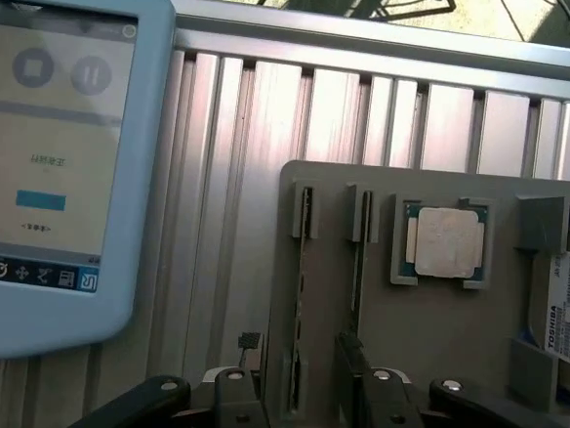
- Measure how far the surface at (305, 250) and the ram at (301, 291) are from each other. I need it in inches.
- Roughly 1.0 in in a straight line.
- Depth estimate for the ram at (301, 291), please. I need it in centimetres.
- The ram at (301, 291) sits about 24.6 cm away.
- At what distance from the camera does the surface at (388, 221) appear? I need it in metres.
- Roughly 0.250 m.
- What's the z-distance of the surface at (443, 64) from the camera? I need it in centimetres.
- The camera is 26.4 cm from the surface at (443, 64).
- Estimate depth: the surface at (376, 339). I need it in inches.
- 9.9 in, roughly.
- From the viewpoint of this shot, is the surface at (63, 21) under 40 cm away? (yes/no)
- yes
